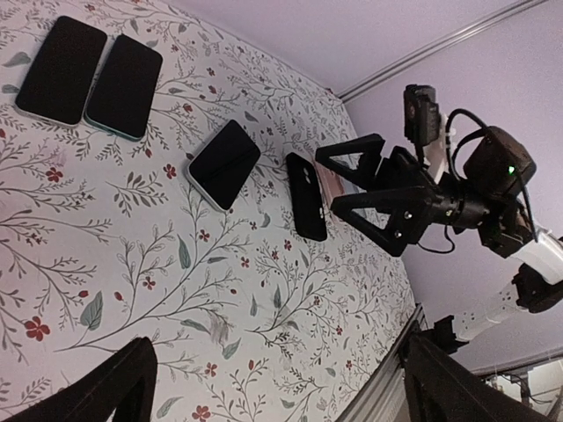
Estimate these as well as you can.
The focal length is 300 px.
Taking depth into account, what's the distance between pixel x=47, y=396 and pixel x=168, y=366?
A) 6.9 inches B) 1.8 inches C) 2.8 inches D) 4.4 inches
D) 4.4 inches
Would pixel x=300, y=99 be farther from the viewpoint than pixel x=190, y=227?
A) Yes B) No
A) Yes
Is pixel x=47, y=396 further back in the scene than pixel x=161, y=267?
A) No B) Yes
A) No
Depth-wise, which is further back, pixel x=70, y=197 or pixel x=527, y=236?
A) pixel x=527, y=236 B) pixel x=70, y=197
A) pixel x=527, y=236
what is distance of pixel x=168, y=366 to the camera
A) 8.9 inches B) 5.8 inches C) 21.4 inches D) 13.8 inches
A) 8.9 inches
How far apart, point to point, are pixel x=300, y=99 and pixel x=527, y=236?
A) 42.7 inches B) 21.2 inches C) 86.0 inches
B) 21.2 inches
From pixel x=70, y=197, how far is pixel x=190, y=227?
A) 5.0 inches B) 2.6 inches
A) 5.0 inches
